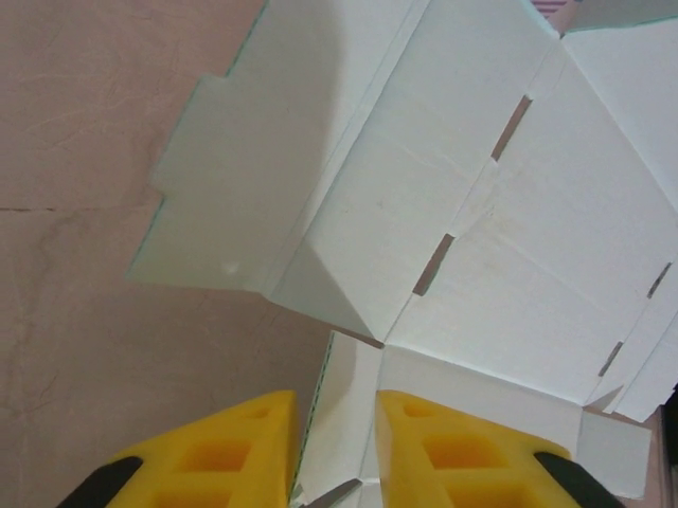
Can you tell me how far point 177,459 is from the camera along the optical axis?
63 mm

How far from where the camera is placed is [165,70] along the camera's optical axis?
0.20 metres

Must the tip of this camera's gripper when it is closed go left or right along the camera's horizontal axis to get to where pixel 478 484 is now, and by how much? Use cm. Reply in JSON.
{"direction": "right", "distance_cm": 1.9}

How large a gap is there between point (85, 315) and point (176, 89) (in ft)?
0.39

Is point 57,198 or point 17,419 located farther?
point 57,198

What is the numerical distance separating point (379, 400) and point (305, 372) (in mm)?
111

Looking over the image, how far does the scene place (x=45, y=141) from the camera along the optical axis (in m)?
0.16

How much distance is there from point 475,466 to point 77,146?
0.582 ft

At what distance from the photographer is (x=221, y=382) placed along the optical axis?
6.52 inches

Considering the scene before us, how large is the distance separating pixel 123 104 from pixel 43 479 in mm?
148

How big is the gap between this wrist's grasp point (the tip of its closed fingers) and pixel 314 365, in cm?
10.2

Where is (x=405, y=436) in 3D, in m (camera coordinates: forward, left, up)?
(0.068, -0.012, -0.030)

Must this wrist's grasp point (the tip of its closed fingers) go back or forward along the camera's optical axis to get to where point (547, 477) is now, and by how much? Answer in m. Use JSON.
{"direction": "back", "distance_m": 0.036}

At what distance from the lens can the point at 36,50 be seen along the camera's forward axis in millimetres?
170

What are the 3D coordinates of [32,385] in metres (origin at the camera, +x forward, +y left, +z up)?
(0.130, 0.095, -0.041)

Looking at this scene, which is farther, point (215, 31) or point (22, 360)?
point (215, 31)

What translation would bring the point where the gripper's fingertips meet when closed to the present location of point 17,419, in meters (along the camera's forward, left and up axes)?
(0.032, 0.096, -0.015)

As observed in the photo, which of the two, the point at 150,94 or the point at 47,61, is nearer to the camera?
the point at 47,61

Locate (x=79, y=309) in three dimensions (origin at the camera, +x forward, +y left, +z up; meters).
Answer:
(0.145, 0.089, -0.019)

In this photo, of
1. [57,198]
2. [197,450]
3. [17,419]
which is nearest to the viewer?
[197,450]

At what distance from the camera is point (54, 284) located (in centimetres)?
14.3

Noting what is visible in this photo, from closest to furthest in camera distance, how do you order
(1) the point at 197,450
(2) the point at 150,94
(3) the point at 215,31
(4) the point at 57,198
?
1. (1) the point at 197,450
2. (4) the point at 57,198
3. (2) the point at 150,94
4. (3) the point at 215,31

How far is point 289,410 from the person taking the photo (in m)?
0.08

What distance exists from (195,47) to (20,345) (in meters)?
0.17

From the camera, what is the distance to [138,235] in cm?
16.7

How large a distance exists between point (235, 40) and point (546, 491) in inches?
10.24

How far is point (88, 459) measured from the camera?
0.431 feet
